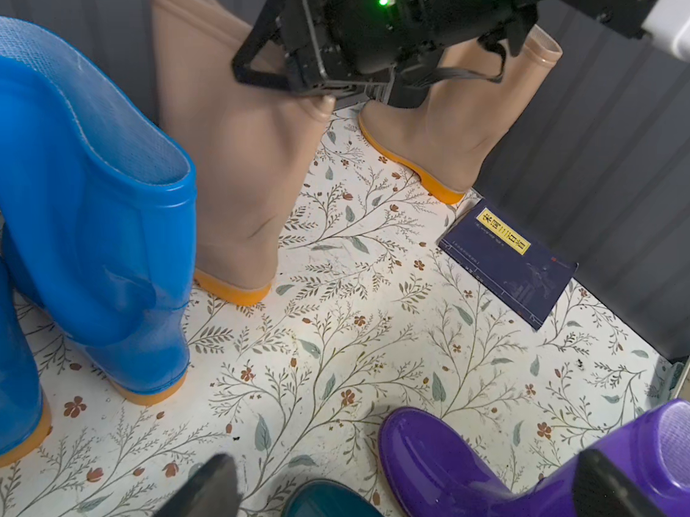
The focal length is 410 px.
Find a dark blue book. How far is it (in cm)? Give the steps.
Location: (508, 261)
Endpoints: (458, 216), (558, 299)
Apparent span = √((558 - 458)² + (299 - 216)²) = 130 px
Actual span ≈ 19.0 cm
Depth = focal length × actual span / apparent span = 410 × 19.0 / 130 = 59.9 cm
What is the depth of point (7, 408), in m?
0.282
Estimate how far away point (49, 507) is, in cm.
31.4
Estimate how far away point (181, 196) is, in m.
0.209
